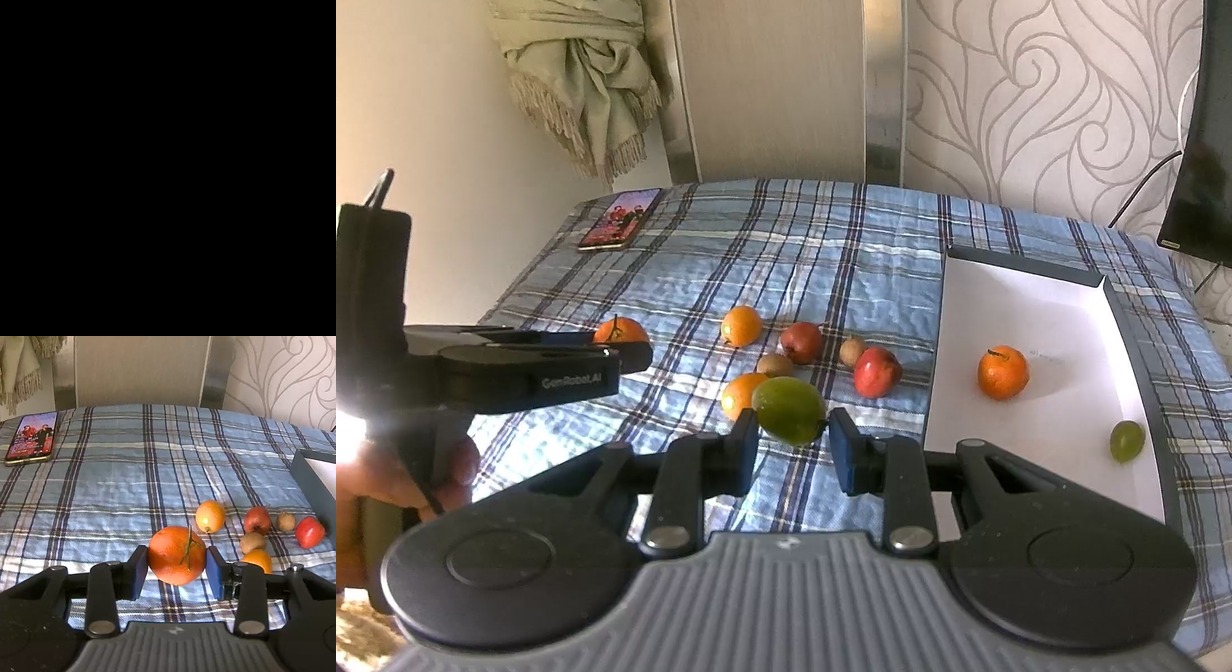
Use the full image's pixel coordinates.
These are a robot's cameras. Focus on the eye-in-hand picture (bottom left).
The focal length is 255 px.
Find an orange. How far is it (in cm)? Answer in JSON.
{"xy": [176, 559], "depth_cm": 13.7}
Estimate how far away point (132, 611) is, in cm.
18.5
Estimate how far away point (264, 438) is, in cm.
45.6
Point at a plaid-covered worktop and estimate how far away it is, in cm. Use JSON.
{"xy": [110, 483], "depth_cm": 30.5}
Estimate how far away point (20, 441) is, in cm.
34.5
